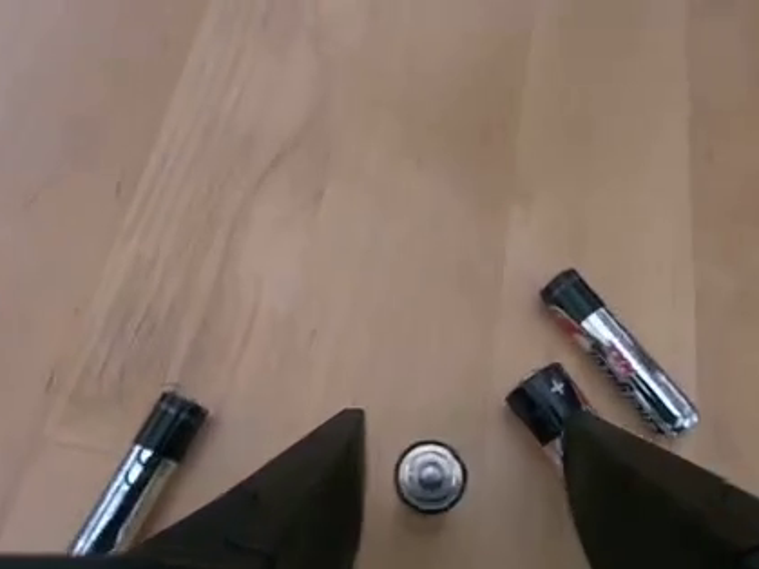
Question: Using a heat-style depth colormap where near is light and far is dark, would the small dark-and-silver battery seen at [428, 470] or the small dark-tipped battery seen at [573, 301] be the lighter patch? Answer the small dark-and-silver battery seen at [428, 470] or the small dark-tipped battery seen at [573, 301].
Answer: the small dark-and-silver battery

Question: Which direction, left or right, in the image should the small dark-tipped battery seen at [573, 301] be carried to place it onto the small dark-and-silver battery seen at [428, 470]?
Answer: left

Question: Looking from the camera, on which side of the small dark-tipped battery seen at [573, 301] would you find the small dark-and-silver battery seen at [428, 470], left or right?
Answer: left

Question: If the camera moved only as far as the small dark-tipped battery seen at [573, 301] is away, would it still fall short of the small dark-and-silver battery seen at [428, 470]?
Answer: no

